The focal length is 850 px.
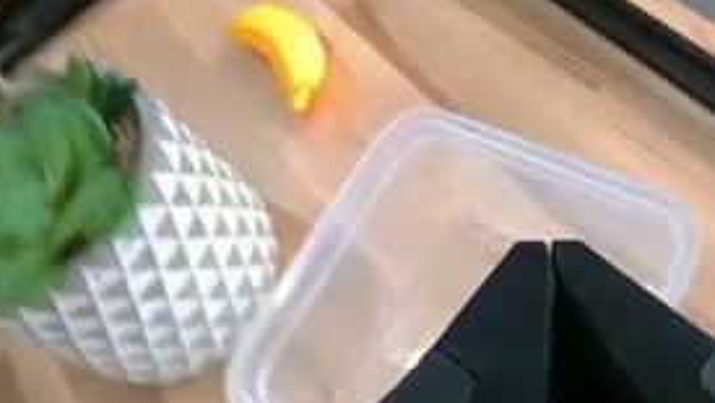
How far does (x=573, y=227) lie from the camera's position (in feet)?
1.369

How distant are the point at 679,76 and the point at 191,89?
328 millimetres

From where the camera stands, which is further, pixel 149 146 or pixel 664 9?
pixel 664 9

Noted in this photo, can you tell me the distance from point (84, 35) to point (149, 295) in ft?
1.085

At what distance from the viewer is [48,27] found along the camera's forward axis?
2.227 feet

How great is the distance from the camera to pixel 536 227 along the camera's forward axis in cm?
43.5

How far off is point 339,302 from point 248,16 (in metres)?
0.211

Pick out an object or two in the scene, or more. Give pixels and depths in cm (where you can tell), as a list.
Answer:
- clear tupperware (438, 274)
- yellow toy banana (282, 53): 53.8 cm

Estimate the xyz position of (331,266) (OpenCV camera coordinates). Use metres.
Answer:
(-0.011, 0.031, 0.417)

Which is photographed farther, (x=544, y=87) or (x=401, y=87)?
(x=401, y=87)

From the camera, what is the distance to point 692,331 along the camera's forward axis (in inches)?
3.00

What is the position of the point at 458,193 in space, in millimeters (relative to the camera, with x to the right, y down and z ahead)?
(57, -5, 463)

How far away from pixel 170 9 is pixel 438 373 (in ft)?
2.005

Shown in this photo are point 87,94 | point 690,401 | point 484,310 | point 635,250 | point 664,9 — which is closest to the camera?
point 690,401

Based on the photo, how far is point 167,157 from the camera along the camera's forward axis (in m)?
0.404

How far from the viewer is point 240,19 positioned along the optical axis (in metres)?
0.567

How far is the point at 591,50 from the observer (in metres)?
0.471

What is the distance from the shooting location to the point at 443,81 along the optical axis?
506 millimetres
